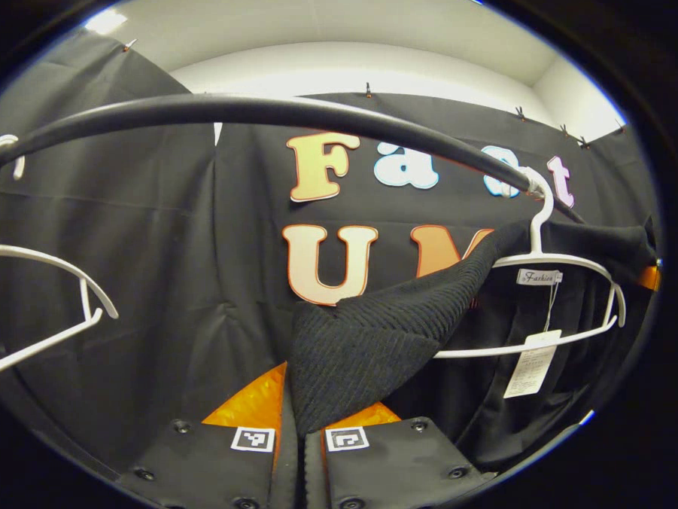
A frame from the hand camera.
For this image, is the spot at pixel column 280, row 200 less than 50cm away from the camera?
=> no
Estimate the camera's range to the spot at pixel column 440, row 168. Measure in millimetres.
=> about 861mm
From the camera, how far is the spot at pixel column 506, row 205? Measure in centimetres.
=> about 80.3cm
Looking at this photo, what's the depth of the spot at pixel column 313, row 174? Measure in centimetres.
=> about 92.8cm
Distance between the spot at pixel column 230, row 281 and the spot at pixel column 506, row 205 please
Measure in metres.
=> about 1.239m
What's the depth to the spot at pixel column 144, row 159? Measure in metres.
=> about 0.520m
